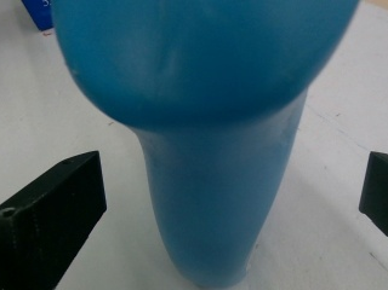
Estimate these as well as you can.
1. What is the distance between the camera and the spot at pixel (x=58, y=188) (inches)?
Depth: 2.8 in.
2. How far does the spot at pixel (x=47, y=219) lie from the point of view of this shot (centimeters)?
Depth: 6.7 cm.
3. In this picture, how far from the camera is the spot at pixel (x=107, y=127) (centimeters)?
It's about 22.8 cm away.
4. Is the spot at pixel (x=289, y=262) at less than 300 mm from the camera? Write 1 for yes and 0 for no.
1
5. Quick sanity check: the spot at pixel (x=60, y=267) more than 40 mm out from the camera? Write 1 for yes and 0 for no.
1
